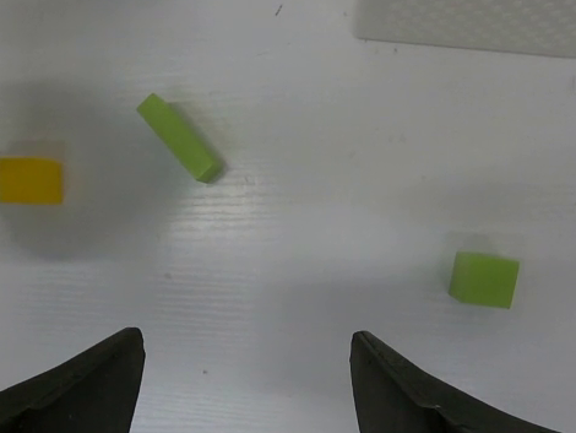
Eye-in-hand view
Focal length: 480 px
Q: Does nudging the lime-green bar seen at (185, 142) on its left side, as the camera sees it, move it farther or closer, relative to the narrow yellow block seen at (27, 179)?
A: Farther
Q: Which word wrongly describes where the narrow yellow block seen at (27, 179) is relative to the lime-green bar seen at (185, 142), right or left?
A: Right
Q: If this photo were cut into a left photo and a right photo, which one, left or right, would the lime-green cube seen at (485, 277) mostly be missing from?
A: Left
